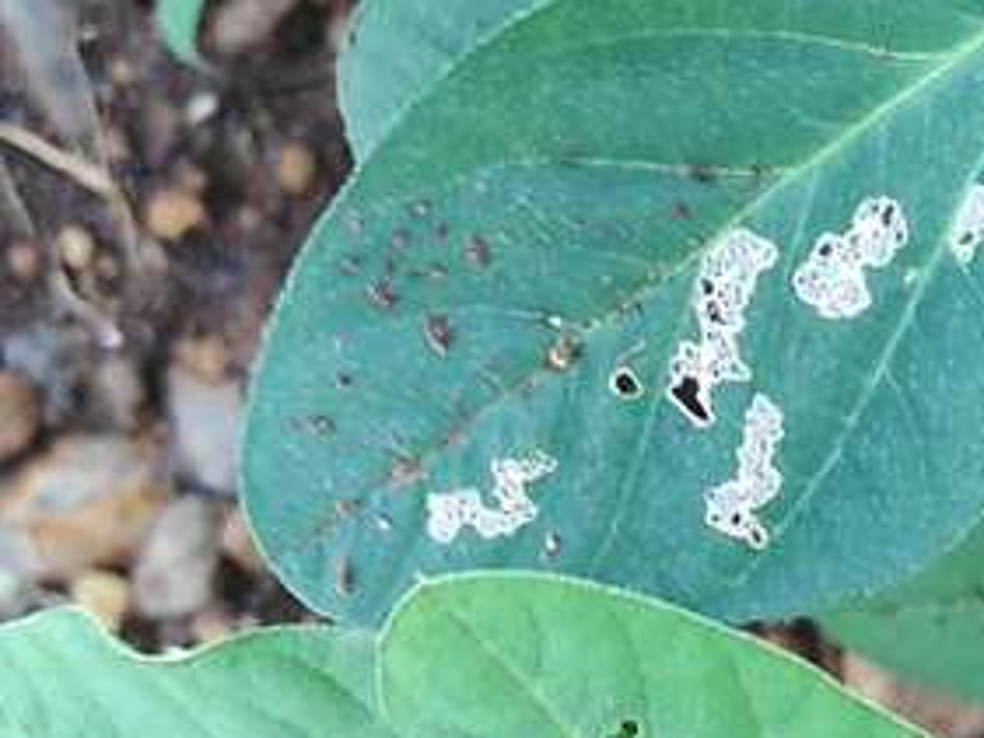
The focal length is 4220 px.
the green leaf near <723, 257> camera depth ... 299 mm
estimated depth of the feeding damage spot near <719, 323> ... 300 mm
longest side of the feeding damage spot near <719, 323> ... 14 mm
